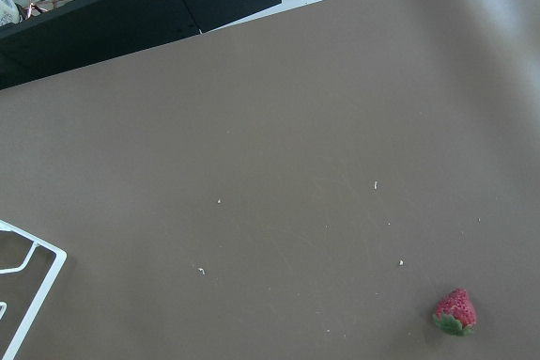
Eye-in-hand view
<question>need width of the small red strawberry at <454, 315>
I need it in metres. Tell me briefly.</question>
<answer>Roughly 0.033 m.</answer>
